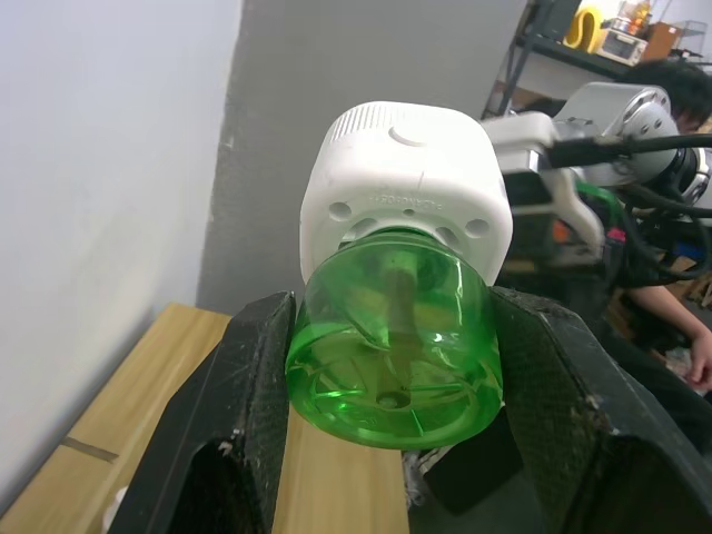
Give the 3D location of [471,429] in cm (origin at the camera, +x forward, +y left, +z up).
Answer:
(8.9, -2.4, -3.3)

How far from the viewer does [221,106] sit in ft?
2.052

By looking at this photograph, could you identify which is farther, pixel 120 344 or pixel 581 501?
pixel 120 344

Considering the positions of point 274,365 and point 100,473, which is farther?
point 100,473

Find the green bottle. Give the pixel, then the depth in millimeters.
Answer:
[391,356], 80 millimeters

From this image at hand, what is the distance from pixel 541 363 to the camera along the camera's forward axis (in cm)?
7.1

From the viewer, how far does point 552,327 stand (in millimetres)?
71

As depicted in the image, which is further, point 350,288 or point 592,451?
point 350,288

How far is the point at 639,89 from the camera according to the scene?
249mm

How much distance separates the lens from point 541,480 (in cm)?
7.1

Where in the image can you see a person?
(679, 100)

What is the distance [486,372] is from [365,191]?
0.047 meters

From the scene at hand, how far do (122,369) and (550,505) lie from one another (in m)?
0.448

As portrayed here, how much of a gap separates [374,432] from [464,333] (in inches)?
1.20

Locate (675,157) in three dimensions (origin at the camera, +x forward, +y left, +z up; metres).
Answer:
(0.277, -0.206, 0.071)

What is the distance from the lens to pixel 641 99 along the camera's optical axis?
24.6 centimetres

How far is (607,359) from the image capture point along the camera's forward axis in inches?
2.59

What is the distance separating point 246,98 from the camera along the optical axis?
2.021 feet

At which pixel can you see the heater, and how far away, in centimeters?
(405, 178), 10.1 centimeters

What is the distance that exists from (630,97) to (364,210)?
0.225 m
